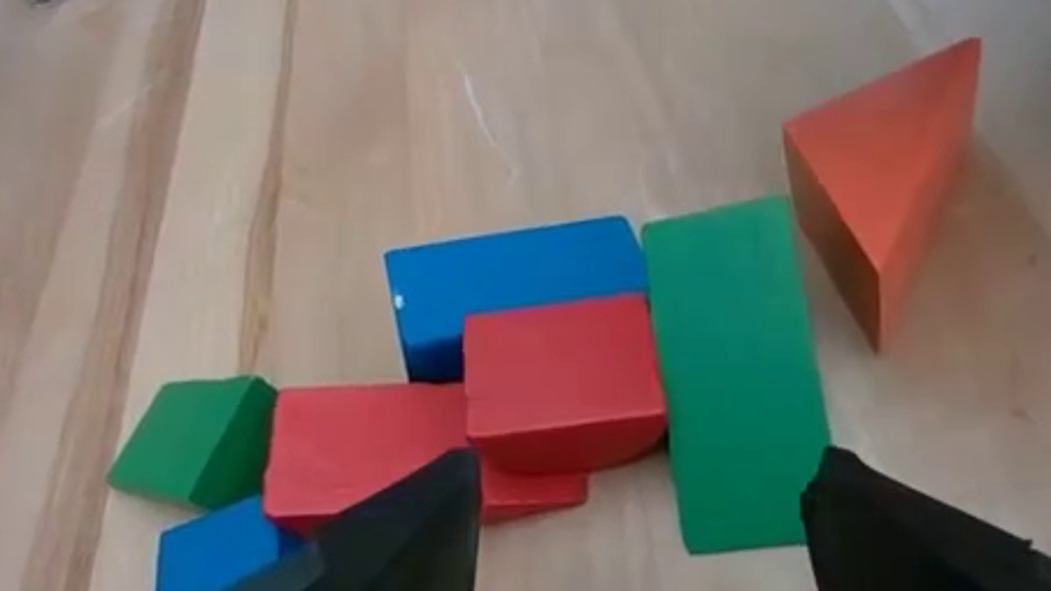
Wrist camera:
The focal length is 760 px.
Question: If this shot were displayed unmirrored, unlike a selfie preview, is the red block at (559,361) on the left or right of the long green block at (740,368)?
Answer: Left.

Question: To pass between the long green block at (740,368) and the red block at (559,361) without going around either, which side of the red block at (559,361) should the fingers skim past, left or right?
Answer: Right.

Question: If objects were handed over in order from the top of the image to the bottom, which of the red block at (559,361) or the blue block at (563,261) would be handed over last?
Answer: The red block.

